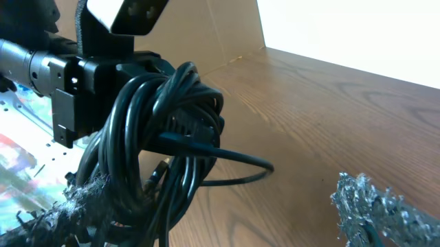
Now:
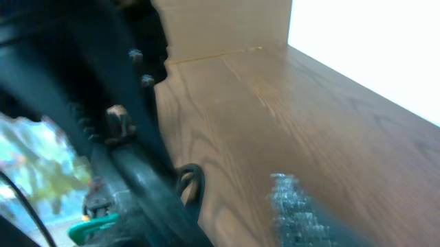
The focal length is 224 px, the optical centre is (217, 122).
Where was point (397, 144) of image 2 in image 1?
[392, 116]
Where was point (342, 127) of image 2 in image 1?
[335, 114]
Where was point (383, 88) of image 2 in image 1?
[365, 64]
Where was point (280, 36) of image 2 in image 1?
[256, 40]
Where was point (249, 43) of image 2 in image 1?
[228, 56]
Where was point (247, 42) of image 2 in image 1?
[226, 56]
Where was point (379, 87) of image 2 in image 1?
[361, 64]
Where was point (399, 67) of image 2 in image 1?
[373, 41]
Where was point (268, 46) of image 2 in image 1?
[247, 53]
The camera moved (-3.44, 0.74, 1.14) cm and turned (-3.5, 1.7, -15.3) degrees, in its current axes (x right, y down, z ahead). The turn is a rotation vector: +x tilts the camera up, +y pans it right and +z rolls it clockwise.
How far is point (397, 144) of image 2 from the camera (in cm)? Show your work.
In image 1: (392, 116)
Lens distortion: small
With the camera's turn undone = (392, 116) rotated by (3.5, -1.7, 15.3) degrees = (378, 147)
Disparity in x = 378 − 397 = -19 px
Pixels from centre = 378 − 217 = 161 px
Depth = (focal length × move right − pixels from centre × move ahead) / disparity = (224 × (-3.44) − 161 × 1.14) / (-19) = (-770.56 − 183.54) / (-19) = -954.1 / (-19) = 50.2 cm
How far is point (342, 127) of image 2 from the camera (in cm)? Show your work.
In image 1: (335, 114)
Lens distortion: small
With the camera's turn undone = (335, 114) rotated by (3.5, -1.7, 15.3) degrees = (326, 131)
Disparity in x = 326 − 342 = -16 px
Pixels from centre = 326 − 217 = 109 px
Depth = (focal length × move right − pixels from centre × move ahead) / disparity = (224 × (-3.44) − 109 × 1.14) / (-16) = (-770.56 − 124.26) / (-16) = -894.82 / (-16) = 55.9 cm
